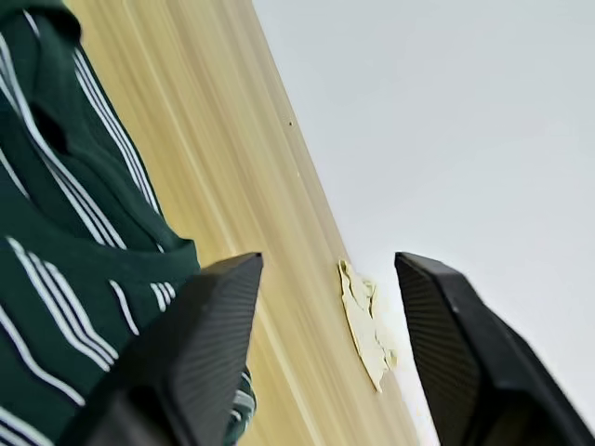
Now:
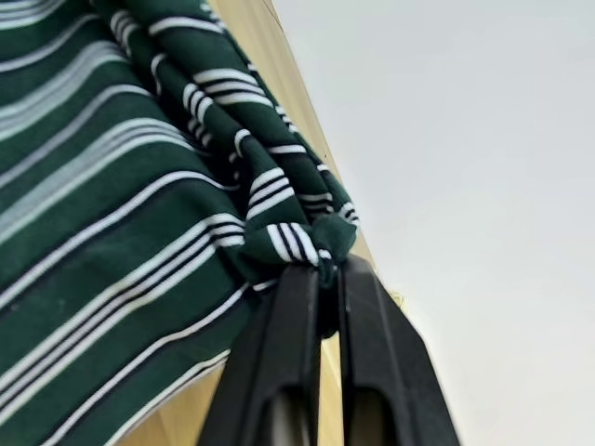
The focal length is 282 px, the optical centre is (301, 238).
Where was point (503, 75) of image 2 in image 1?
[505, 62]
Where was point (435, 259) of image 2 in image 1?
hidden
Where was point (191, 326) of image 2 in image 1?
out of view
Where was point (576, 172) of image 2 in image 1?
[568, 179]
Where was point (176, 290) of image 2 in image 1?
out of view
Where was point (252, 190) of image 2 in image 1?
out of view
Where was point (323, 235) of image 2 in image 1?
moved
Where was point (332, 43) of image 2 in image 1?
out of view
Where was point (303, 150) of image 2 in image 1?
moved
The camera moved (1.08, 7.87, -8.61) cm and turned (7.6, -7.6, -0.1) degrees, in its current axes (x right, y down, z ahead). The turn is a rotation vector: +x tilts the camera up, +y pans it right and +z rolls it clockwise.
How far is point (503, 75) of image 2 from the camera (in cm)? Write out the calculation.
Same point in image 1: (505, 62)
Lens distortion: small
Without the rotation = (505, 62) rotated by (-7.6, 7.6, 0.1) degrees = (550, 95)
Shift in x = 550 − 503 = 47 px
Pixels from centre = 550 − 301 = 249 px
Depth = (focal length × move right − pixels from centre × move ahead) ÷ shift = (282 × 1.08 − 249 × (-8.61)) ÷ 47 = (304.56 − (-2143.89)) ÷ 47 = 2448.45 ÷ 47 = 52.1 cm
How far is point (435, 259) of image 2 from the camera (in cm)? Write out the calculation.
Same point in image 1: hidden, so can't triangulate
Estimated depth ≈ 58.6 cm
